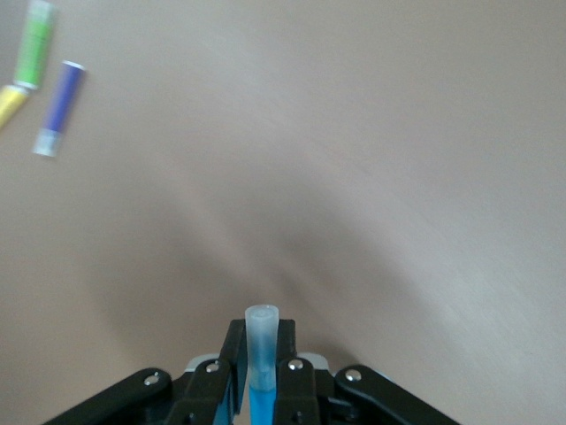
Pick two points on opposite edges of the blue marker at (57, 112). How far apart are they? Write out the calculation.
Physical size ≈ 13.4 cm
Edges: (43, 154), (74, 63)
Size in the image = √((74 − 43)² + (154 − 63)²) = 96 px
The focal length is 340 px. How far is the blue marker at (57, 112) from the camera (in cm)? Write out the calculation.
Depth = focal length × physical size / size in the image = 340 × 13.4 / 96 = 47.5 cm
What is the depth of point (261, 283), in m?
0.34
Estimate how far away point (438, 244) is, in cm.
29.6
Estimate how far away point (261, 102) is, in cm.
37.3
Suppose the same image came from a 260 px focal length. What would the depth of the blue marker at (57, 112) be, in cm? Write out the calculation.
Depth = focal length × physical size / size in the image = 260 × 13.4 / 96 = 36.3 cm
